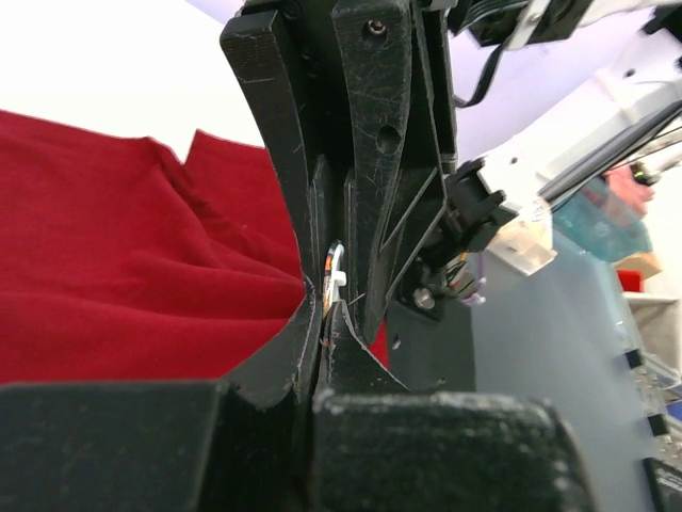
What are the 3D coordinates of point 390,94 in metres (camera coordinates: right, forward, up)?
(0.017, 0.134, 0.053)

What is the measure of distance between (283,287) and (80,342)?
7.01 inches

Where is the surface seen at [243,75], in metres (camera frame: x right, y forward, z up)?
(-0.033, 0.146, 0.065)

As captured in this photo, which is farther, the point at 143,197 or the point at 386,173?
the point at 143,197

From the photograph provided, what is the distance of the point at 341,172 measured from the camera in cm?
17.1

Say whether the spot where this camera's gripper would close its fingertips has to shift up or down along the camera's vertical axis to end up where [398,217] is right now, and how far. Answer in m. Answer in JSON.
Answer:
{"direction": "up", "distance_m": 0.035}

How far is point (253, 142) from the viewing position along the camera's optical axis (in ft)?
1.729

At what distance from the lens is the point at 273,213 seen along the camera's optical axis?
47.1 cm

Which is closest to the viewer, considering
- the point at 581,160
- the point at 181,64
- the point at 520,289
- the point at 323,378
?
the point at 323,378

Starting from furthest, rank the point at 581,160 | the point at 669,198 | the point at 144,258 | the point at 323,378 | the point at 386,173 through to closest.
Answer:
the point at 669,198, the point at 581,160, the point at 144,258, the point at 386,173, the point at 323,378

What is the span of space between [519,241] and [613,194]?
55.8 centimetres

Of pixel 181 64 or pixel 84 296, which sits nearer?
pixel 84 296

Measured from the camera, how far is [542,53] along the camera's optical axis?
64.8cm

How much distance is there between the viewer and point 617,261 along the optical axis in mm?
890

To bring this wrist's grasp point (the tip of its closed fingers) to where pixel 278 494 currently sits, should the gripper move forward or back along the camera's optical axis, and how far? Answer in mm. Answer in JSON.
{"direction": "back", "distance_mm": 85}

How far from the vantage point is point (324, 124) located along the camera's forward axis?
16.3cm

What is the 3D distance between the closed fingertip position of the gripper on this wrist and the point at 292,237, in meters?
0.321

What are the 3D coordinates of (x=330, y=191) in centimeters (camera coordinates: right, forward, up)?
(-0.3, 16.6, 2.7)

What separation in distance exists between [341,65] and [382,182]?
0.141 feet

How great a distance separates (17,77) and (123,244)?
0.207 m

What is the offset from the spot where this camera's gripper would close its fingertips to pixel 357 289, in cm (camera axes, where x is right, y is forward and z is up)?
(1.2, 1.0, 0.6)

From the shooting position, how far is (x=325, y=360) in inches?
3.57

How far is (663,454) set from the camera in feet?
2.080

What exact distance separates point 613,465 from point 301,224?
0.621 m

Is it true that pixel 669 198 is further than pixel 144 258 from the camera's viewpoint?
Yes

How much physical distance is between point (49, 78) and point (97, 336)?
0.284 meters

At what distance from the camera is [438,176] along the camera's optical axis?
0.602ft
